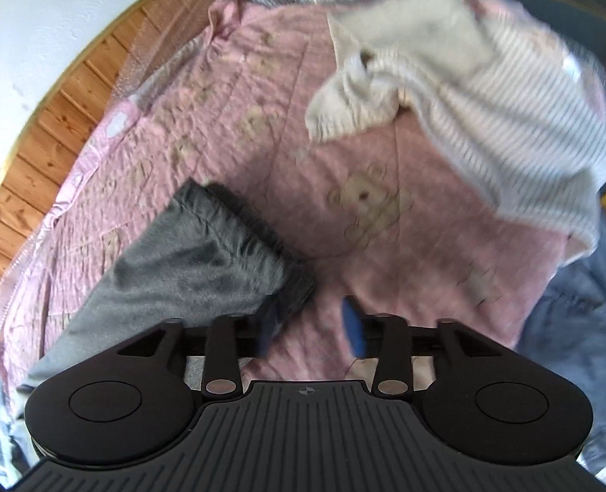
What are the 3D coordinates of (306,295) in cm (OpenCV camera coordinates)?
(0.2, 3.1, 18.3)

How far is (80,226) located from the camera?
0.424 metres

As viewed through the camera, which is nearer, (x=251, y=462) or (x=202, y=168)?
(x=251, y=462)

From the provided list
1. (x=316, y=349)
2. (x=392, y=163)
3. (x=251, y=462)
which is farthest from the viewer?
(x=392, y=163)

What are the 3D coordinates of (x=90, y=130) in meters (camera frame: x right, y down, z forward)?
(-0.501, -0.267, 0.505)

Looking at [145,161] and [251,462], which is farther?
[145,161]

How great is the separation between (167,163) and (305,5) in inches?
16.71

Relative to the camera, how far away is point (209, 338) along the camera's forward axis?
8.0cm

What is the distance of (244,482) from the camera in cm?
3.4

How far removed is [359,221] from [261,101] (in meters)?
0.208

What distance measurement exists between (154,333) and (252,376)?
0.370ft

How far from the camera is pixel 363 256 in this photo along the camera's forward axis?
183mm

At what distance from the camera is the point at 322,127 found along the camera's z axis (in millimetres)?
244

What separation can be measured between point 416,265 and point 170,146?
0.355 m

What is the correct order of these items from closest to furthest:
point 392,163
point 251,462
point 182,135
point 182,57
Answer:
point 251,462 → point 392,163 → point 182,135 → point 182,57

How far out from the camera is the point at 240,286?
183 millimetres

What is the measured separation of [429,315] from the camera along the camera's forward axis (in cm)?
14.9

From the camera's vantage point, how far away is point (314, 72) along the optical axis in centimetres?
29.3

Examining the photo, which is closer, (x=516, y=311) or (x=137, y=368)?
(x=137, y=368)

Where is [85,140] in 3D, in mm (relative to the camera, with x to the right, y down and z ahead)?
(-515, -246, 507)

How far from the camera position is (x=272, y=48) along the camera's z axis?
37.2 cm

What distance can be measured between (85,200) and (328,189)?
52.9cm

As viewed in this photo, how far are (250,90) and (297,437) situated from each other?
38.0 centimetres
